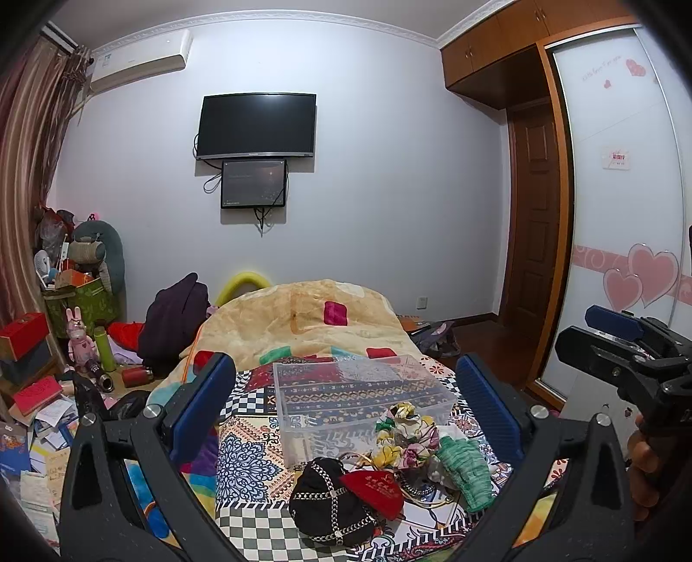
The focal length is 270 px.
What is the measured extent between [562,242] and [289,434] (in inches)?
54.86

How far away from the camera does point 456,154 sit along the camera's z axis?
1829 mm

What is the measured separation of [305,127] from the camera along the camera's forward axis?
1430 millimetres

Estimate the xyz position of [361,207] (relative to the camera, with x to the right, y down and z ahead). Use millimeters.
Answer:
(96, -479, 1728)

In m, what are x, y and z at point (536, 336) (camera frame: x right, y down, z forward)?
(1.574, 0.480, 1.764)

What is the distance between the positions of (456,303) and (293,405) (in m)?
2.025

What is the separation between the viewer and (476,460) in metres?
0.239

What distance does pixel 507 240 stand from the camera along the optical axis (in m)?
2.089

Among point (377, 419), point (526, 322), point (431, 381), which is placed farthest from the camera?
point (526, 322)

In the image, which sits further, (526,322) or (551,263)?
(526,322)

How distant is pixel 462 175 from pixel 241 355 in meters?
2.010

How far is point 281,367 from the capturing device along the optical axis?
41.3 cm

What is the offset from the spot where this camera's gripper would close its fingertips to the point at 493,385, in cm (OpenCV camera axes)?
(5.3, 0.4, -5.1)

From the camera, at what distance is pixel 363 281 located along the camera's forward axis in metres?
1.863

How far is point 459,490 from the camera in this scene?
0.239 metres

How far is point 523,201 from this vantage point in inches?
72.79

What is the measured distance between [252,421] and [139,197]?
169.5cm

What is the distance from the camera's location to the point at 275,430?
352 mm

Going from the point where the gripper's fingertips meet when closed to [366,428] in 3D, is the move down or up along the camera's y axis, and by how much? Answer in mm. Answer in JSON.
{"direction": "down", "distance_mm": 155}

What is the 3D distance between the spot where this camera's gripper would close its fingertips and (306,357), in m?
0.580

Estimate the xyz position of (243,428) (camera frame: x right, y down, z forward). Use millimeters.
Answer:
(-159, 231, 341)

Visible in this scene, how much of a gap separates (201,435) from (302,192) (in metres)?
1.656

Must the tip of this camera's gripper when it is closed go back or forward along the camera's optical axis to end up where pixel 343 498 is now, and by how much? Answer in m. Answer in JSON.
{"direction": "forward", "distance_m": 0.071}

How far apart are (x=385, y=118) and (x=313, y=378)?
1774 millimetres

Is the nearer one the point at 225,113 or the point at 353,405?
the point at 353,405

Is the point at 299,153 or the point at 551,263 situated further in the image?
the point at 551,263

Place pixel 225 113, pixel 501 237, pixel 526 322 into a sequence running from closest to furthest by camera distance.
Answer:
1. pixel 225 113
2. pixel 526 322
3. pixel 501 237
